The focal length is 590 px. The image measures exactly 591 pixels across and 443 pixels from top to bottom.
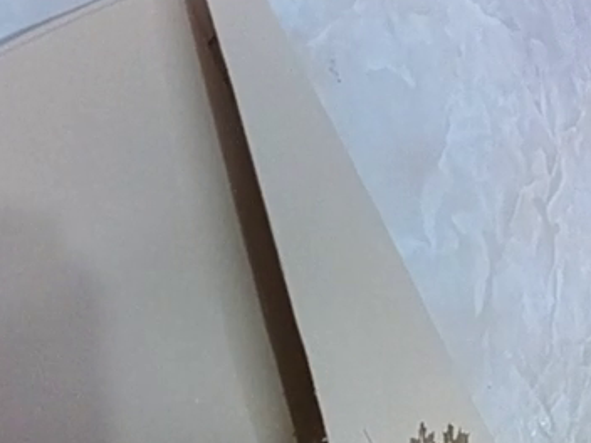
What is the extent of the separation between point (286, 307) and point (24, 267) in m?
0.045

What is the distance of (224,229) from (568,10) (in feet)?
0.671

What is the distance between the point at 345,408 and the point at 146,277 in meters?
0.046

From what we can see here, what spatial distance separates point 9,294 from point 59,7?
0.043 metres

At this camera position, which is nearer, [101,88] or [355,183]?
[101,88]

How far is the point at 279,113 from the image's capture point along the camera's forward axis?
4.21 inches

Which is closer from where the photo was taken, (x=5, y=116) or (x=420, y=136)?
(x=5, y=116)

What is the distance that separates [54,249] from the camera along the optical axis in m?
0.075

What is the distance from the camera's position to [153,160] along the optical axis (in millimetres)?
88

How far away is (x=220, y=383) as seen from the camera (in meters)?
0.090

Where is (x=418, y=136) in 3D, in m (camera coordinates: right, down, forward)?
(0.029, -0.020, 0.137)

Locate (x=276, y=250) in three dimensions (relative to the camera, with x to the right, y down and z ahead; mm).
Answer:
(-3, 5, 102)

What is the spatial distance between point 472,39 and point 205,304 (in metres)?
0.117

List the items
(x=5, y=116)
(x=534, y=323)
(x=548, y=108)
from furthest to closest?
(x=548, y=108)
(x=534, y=323)
(x=5, y=116)

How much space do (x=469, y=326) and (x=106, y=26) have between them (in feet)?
0.347

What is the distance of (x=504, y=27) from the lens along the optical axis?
0.583 ft

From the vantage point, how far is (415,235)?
0.428 ft

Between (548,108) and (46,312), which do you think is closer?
(46,312)

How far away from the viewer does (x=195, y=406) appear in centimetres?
8.6

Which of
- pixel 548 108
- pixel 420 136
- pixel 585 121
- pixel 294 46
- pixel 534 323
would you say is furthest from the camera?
pixel 585 121

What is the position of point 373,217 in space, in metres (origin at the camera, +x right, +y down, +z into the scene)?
(0.016, -0.001, 0.119)

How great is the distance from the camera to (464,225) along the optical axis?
0.144 m

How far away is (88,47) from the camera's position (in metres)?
0.083
